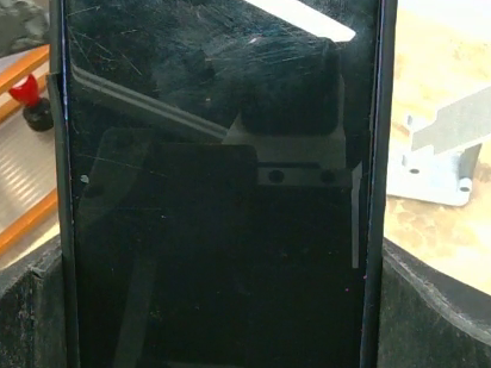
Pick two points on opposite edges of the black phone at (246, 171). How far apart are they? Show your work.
Actual span ≈ 7.1 cm
Endpoints: (58, 171), (384, 171)
Span in pixels = 384 - 58 = 326 px
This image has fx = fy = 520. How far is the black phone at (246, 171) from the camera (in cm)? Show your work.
Depth = focal length × actual span / span in pixels = 520 × 7.1 / 326 = 11.3 cm
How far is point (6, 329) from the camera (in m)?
0.090
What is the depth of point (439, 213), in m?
0.533
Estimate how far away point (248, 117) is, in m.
0.109
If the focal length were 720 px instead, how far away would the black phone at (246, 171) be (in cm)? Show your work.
Depth = focal length × actual span / span in pixels = 720 × 7.1 / 326 = 15.7 cm
